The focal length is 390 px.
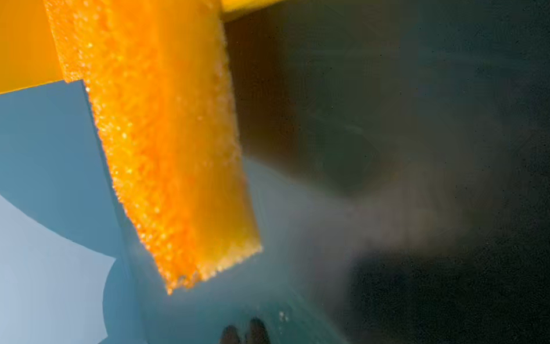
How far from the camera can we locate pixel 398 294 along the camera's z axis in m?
0.07

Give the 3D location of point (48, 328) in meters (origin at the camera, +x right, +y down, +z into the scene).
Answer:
(-0.381, 0.241, 0.651)

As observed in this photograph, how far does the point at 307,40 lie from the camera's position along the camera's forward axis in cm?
7.0

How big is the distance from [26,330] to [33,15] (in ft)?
1.94

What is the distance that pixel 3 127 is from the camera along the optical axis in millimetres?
552

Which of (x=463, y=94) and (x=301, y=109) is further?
(x=301, y=109)

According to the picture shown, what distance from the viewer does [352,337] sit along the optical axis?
0.304 feet

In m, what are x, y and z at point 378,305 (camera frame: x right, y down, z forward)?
(0.019, 0.023, 0.080)

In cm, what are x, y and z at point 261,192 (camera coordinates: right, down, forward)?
(-0.4, 0.5, 11.1)

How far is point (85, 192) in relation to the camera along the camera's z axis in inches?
24.84

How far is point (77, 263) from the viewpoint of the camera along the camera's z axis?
2.139ft

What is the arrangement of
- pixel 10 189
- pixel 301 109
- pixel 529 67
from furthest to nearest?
pixel 10 189 → pixel 301 109 → pixel 529 67

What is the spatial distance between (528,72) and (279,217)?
70 millimetres

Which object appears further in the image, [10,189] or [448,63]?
[10,189]

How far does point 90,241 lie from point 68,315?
0.403ft

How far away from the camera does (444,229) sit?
2.39 inches

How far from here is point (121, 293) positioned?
70.2 cm

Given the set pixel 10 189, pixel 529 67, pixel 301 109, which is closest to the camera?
pixel 529 67

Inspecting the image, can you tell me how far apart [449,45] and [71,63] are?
201mm

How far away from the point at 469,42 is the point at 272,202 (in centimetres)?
6.7

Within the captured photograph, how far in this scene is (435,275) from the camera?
6.5cm

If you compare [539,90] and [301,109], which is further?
[301,109]

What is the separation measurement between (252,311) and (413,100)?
11.0 centimetres
